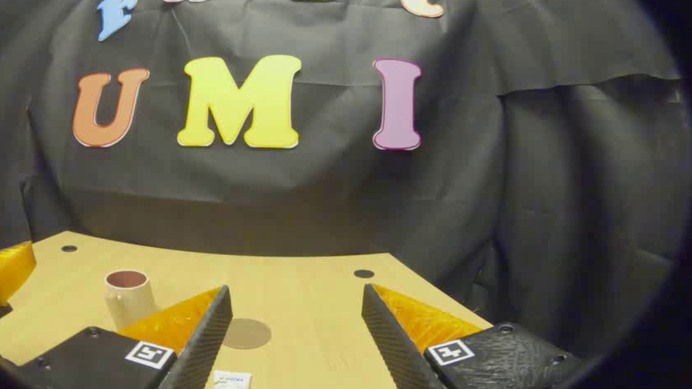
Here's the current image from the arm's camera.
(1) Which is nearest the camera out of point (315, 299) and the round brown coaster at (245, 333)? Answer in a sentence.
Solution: The round brown coaster at (245, 333) is closer to the camera.
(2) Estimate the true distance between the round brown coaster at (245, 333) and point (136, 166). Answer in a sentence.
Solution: I get 0.618 m.
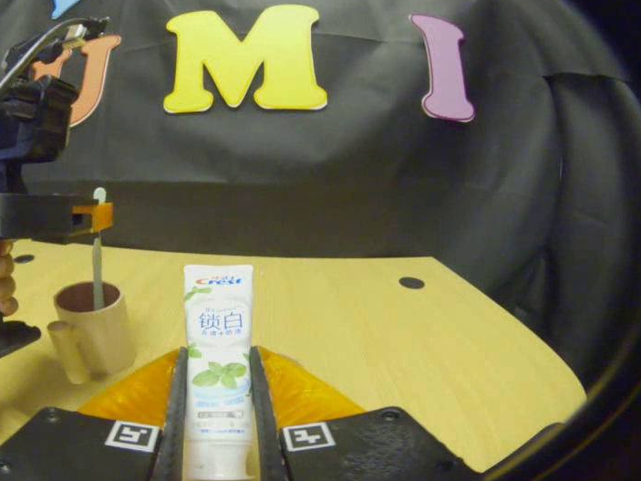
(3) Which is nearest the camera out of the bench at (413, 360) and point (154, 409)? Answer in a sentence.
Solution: Point (154, 409) is closer to the camera.
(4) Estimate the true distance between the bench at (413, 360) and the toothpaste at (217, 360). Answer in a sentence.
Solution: I get 0.324 m.
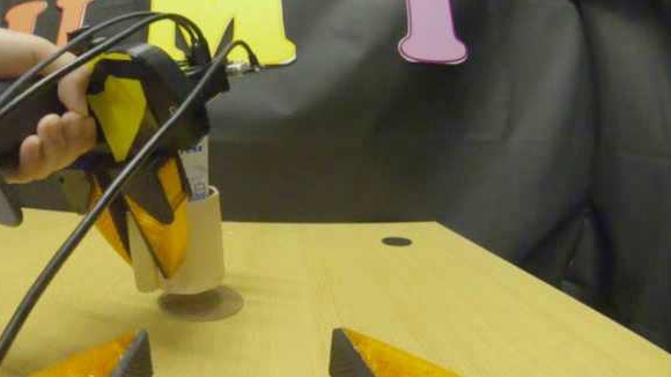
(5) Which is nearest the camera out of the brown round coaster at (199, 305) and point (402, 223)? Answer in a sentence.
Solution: The brown round coaster at (199, 305) is closer to the camera.
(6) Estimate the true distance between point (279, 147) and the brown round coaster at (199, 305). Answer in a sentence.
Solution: I get 0.440 m.
